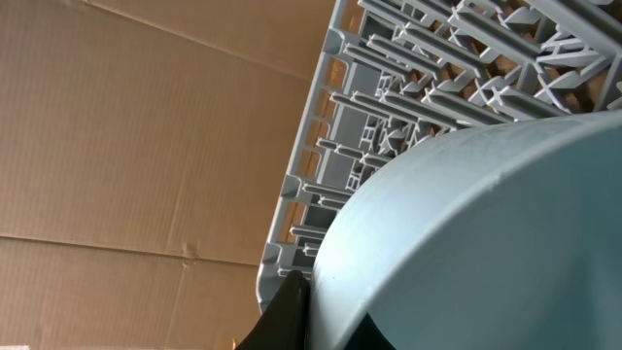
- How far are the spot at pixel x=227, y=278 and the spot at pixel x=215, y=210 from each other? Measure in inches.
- roughly 5.8 inches
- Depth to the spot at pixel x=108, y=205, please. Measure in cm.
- roughly 53.1 centimeters
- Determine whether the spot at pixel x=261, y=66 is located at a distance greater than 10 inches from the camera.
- yes
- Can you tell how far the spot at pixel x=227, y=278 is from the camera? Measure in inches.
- roughly 24.9 inches
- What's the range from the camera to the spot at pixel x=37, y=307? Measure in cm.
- roughly 53.0 centimeters
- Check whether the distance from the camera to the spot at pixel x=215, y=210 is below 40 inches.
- yes
